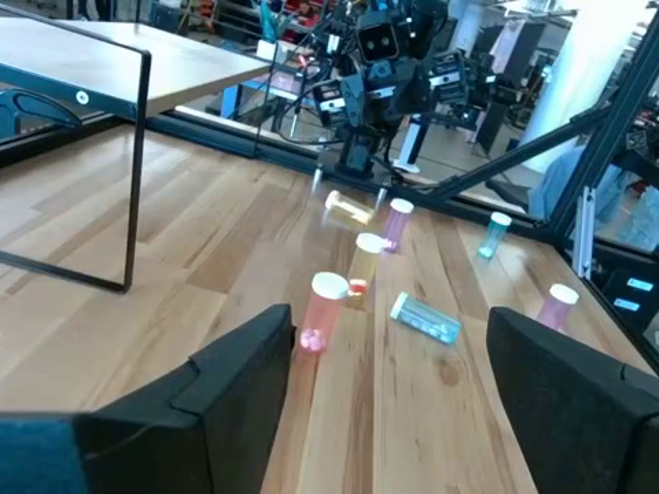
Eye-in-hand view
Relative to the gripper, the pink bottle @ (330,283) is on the left.
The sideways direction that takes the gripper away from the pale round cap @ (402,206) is left.
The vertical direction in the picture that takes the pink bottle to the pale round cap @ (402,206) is up.
